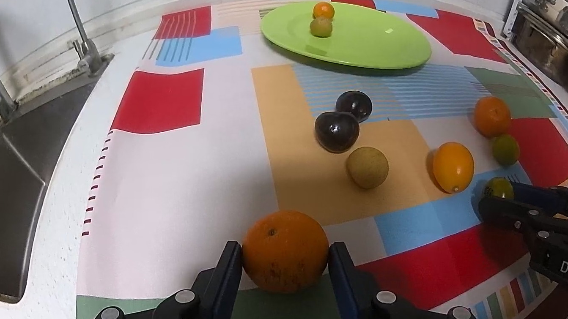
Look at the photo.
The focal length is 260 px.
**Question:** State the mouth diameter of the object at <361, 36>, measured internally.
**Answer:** 195 mm

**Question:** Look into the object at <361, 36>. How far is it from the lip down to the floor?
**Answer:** 16 mm

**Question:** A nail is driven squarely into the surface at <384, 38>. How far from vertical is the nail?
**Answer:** 7 degrees

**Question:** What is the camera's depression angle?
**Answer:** 51 degrees

